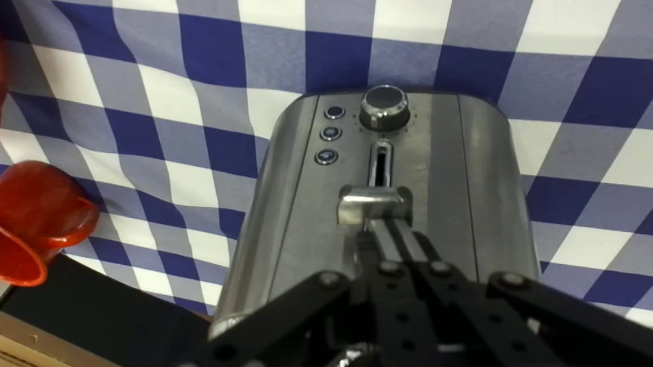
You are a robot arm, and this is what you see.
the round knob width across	1.0 inches
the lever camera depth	6.6 inches
